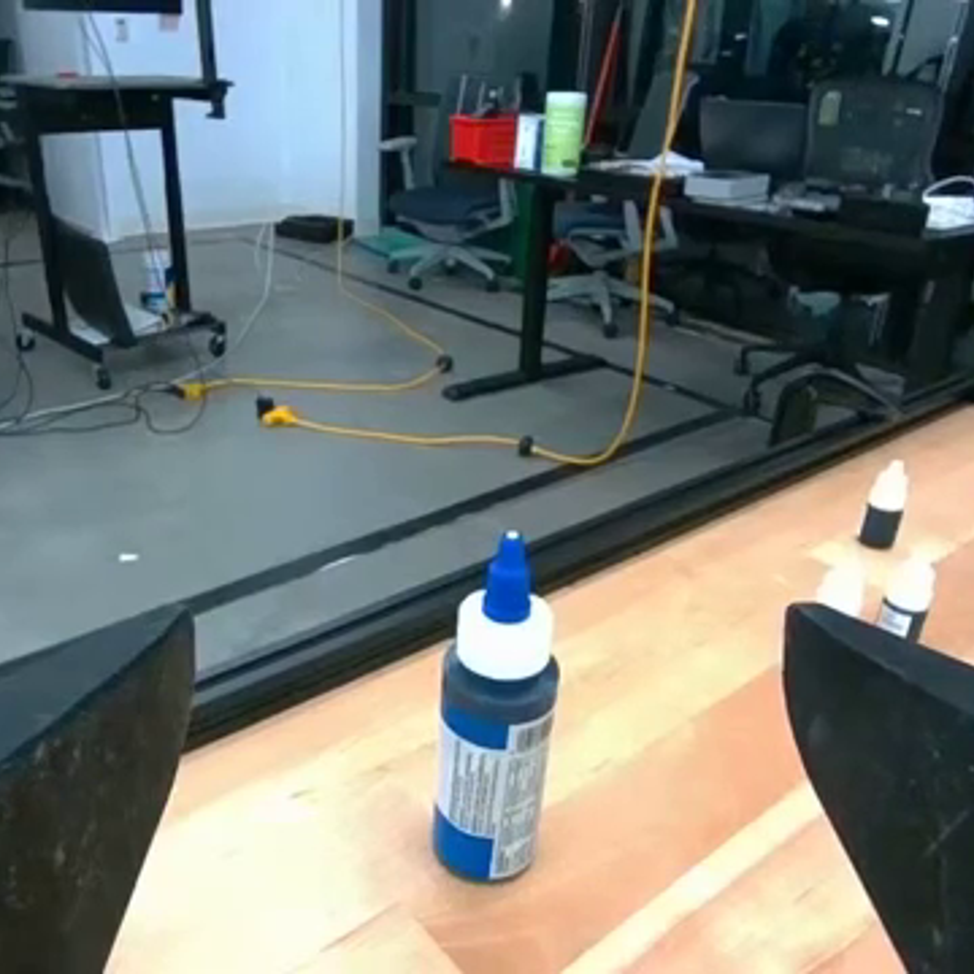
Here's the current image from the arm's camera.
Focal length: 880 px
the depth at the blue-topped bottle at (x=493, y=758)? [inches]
10.0 inches

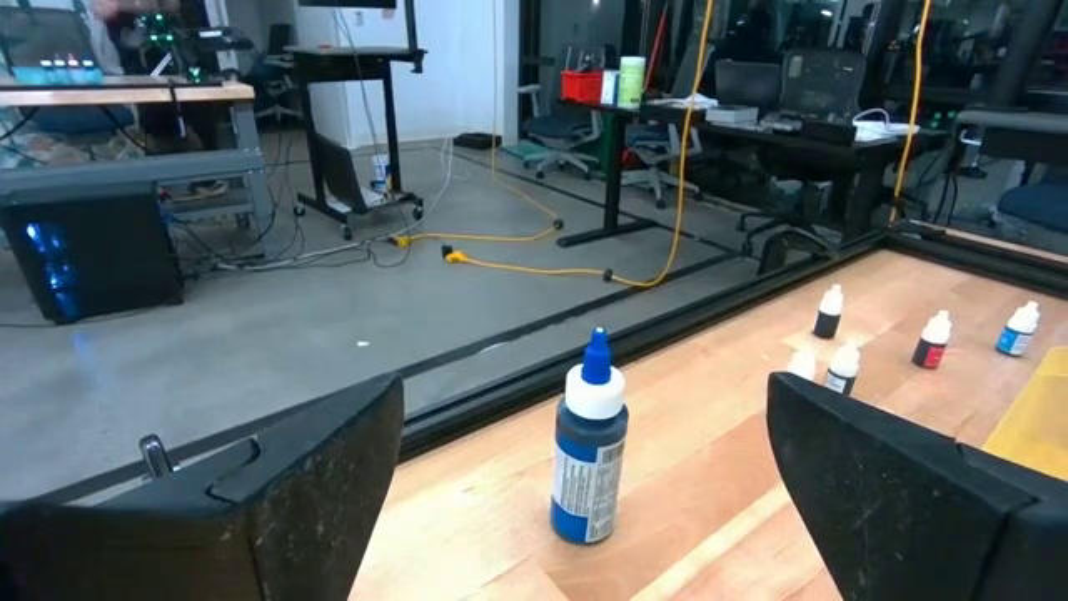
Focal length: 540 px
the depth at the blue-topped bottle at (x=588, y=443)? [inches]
9.8 inches

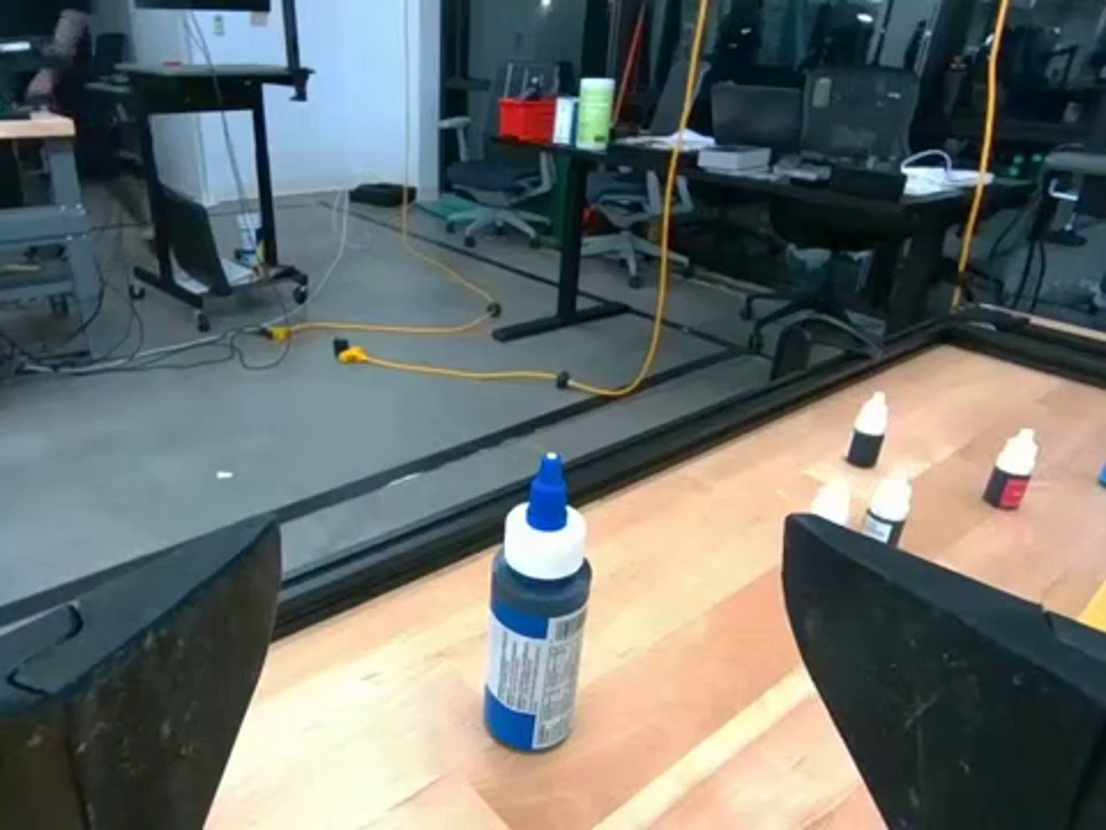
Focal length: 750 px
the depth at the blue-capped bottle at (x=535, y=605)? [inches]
9.7 inches

